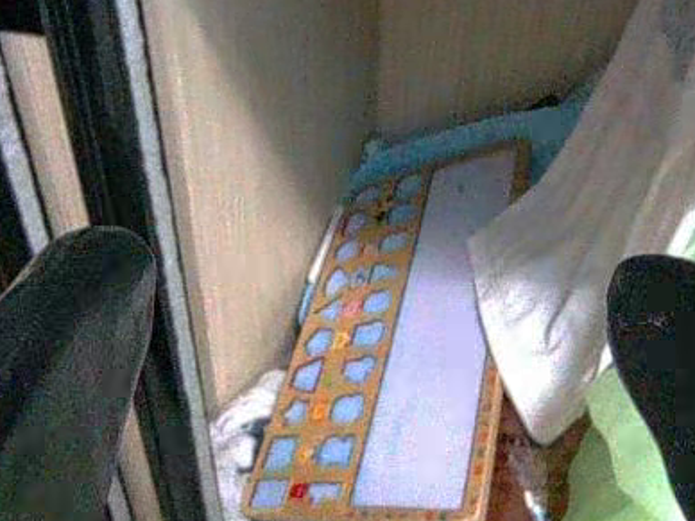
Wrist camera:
Prompt: What distance separates pixel column 196, row 403 from the camera (cm)? Use a full sentence.
Response: Measured from the camera, pixel column 196, row 403 is 42.7 cm away.

Prompt: Estimate how far from the lens the patterned board seen at column 394, row 335 is. (Unit: cm) Use a full sentence.
Response: Looking through the camera, the patterned board seen at column 394, row 335 is about 61.7 cm away.

Prompt: How far from the camera would you say pixel column 199, row 439 is (cm)? Use a full sentence.
Response: The camera is separated from pixel column 199, row 439 by 44.0 cm.

Prompt: Depth comparison between pixel column 489, row 24 and pixel column 9, row 97: which is farther? Use a full sentence.
Response: Of pixel column 489, row 24 and pixel column 9, row 97, the one with the larger depth is pixel column 489, row 24.

